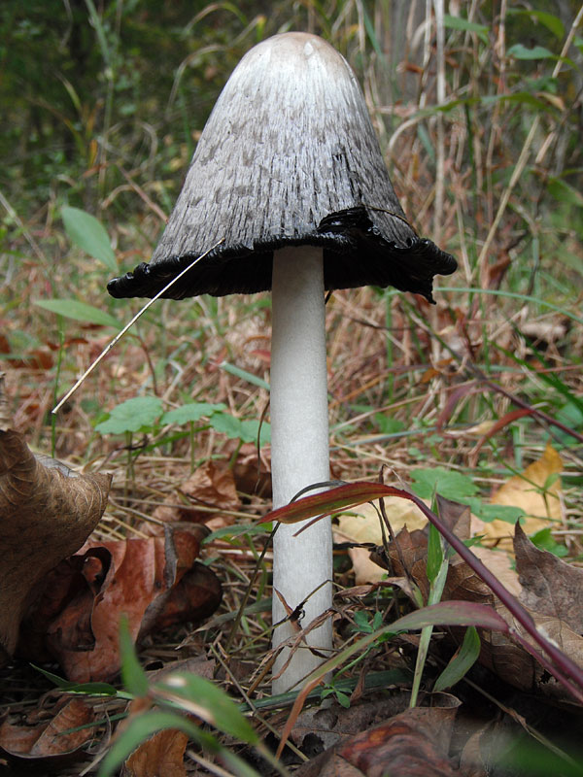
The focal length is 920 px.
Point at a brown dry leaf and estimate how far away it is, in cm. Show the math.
Pixel: (120, 592)
Edges: (24, 653), (203, 534)
Apparent size = √((203 - 24)² + (653 - 534)²) = 215 px
Physical size ≈ 6.7 cm
Depth = focal length · physical size / apparent size = 920 · 6.7 / 215 = 28.7 cm
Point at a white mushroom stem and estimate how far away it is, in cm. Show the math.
Pixel: (298, 452)
Edges: (298, 250), (298, 681)
Apparent size = 681 - 250 = 431 px
Physical size ≈ 12.8 cm
Depth = focal length · physical size / apparent size = 920 · 12.8 / 431 = 27.3 cm
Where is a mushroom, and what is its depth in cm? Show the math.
Pixel: (297, 251)
Edges: (283, 37), (297, 678)
Apparent size = √((297 - 283)² + (678 - 37)²) = 641 px
Physical size ≈ 18.1 cm
Depth = focal length · physical size / apparent size = 920 · 18.1 / 641 = 26.0 cm
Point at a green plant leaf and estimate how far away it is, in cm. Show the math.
Pixel: (451, 617)
Edges: (387, 626), (500, 616)
Apparent size = √((500 - 387)² + (626 - 616)²) = 113 px
Physical size ≈ 2.5 cm
Depth = focal length · physical size / apparent size = 920 · 2.5 / 113 = 20.4 cm
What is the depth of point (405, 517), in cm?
35.3
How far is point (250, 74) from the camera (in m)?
0.261
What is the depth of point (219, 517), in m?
0.366
